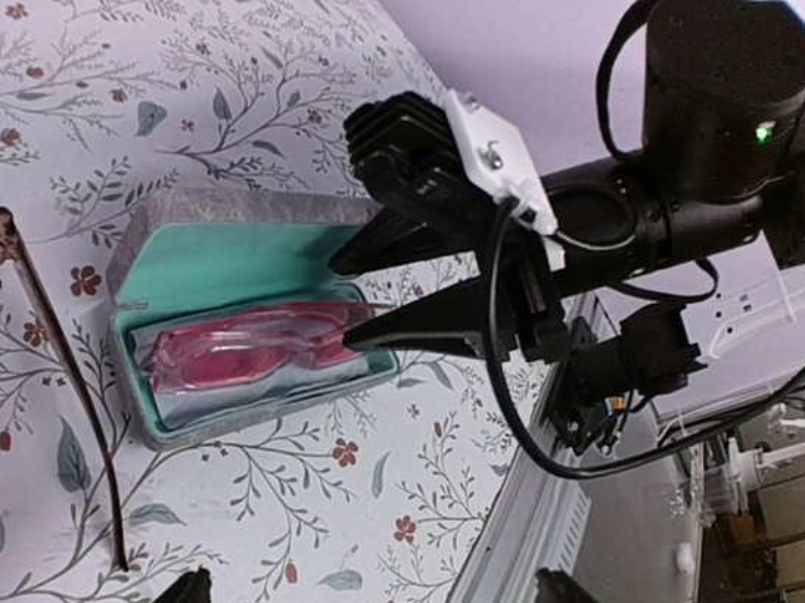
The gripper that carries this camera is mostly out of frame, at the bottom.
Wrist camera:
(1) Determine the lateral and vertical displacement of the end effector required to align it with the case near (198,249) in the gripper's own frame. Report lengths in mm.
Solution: 70 millimeters to the left; 40 millimeters up.
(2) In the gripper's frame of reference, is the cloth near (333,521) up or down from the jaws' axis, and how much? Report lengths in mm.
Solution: 111 millimeters down.
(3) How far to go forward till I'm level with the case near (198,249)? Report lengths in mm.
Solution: 125 millimeters.
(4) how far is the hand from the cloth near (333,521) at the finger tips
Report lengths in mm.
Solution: 174 millimeters.
